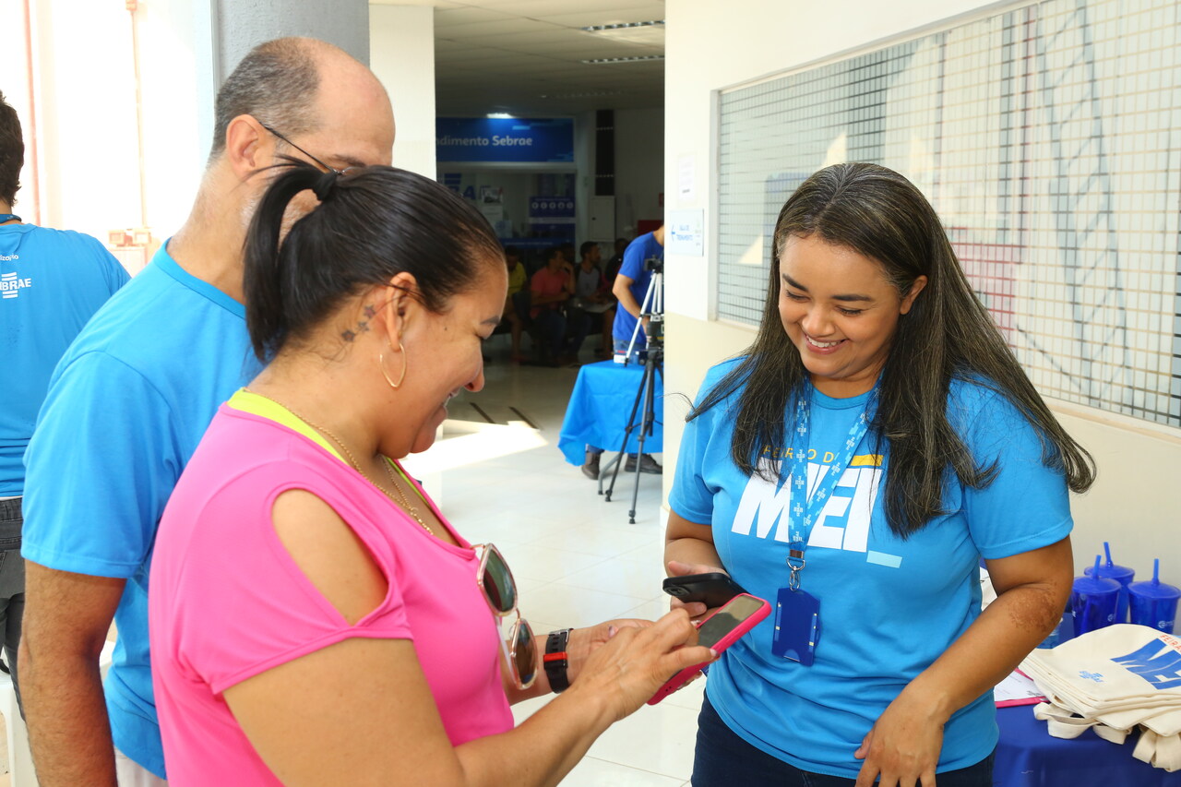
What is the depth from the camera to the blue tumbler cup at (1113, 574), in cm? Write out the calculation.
Opposite edges: (1104, 541), (1123, 622)
Physical size parallel to the image plane ≈ 17.1 cm
Size in pixels = sqrt((1123 - 1104)^2 + (622 - 541)^2) = 83 px
Focal length ≈ 1010 px
Distance from the camera = focal length * physical size / size in pixels = 1010 * 17.1 / 83 = 208.1 cm
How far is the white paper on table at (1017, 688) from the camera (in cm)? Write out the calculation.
Opposite edges: (993, 697), (1045, 697)
Physical size parallel to the image plane ≈ 9.7 cm
Size in pixels = 1045 - 993 = 52 px
Distance from the camera = focal length * physical size / size in pixels = 1010 * 9.7 / 52 = 188.4 cm
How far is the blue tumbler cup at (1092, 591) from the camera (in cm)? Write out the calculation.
Opposite edges: (1099, 555), (1090, 631)
Physical size parallel to the image plane ≈ 15.5 cm
Size in pixels = sqrt((1099 - 1090)^2 + (631 - 555)^2) = 77 px
Distance from the camera = focal length * physical size / size in pixels = 1010 * 15.5 / 77 = 203.3 cm
